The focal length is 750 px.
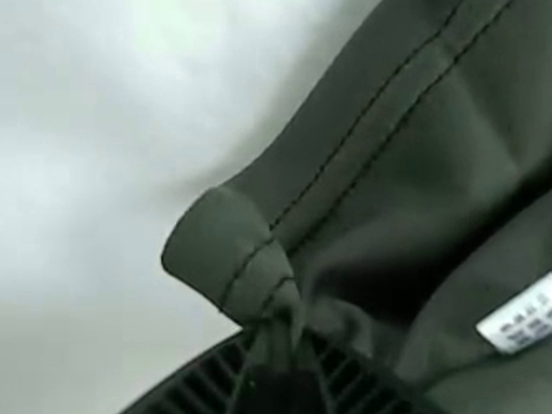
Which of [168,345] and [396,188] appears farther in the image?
[168,345]

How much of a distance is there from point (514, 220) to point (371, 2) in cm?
5.2

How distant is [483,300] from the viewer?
0.15 m

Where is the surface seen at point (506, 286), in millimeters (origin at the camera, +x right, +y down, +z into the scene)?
(46, 16, 147)

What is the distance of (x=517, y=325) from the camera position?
5.77 inches

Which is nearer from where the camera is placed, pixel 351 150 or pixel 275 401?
pixel 275 401

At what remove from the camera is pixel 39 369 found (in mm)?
190

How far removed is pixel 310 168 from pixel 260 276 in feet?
0.08

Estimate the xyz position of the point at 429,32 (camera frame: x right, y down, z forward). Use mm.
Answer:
(29, -33, 142)

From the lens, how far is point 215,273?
0.14 meters

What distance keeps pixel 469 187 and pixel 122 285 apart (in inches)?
3.27

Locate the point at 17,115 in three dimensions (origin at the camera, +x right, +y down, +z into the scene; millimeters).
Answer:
(-53, -19, 160)

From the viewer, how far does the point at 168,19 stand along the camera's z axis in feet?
0.49

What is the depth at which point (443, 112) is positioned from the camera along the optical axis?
0.14m

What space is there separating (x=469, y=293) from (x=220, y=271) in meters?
0.05

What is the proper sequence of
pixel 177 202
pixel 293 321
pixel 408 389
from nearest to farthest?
pixel 408 389 → pixel 293 321 → pixel 177 202

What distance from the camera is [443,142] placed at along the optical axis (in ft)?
0.48

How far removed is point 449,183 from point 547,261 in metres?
0.03

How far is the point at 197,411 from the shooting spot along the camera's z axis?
10.7 centimetres

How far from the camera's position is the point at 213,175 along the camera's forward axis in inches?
6.49

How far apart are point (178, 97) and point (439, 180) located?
0.06 m

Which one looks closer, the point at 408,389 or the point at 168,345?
the point at 408,389

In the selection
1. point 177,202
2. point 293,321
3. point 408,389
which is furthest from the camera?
point 177,202
